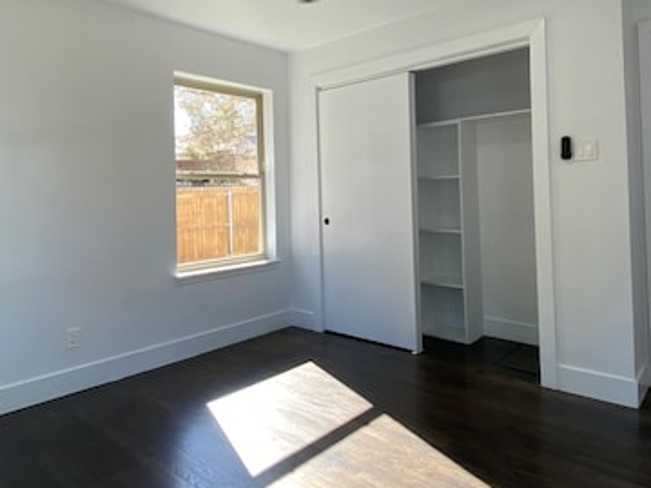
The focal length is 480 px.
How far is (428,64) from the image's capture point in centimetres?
346

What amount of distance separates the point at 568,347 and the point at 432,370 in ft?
2.99

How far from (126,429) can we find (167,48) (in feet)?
8.47

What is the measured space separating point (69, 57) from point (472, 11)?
8.90 ft

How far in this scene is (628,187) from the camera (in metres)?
2.63

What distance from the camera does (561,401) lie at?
9.47ft

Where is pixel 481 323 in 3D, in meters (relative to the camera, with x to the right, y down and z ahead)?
(1.34, 0.65, 4.19)

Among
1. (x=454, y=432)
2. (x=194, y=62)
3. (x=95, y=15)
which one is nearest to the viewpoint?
(x=454, y=432)

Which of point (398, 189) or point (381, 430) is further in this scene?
point (398, 189)

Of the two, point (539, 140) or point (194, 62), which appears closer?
point (539, 140)

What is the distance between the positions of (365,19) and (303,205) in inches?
69.6

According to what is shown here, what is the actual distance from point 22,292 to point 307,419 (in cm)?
186

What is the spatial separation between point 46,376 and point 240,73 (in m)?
2.62

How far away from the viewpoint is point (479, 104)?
394 centimetres

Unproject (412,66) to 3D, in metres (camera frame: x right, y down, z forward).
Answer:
(0.68, -1.38, 3.54)

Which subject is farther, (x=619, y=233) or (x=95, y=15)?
(x=95, y=15)

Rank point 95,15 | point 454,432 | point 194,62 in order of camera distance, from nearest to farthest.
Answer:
point 454,432, point 95,15, point 194,62

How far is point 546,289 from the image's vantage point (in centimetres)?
300

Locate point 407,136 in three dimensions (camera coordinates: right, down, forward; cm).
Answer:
(65, -86, 369)

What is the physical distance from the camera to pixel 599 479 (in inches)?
84.0

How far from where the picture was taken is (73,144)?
3.19m

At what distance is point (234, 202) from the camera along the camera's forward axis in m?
4.31

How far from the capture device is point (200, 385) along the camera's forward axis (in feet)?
11.0
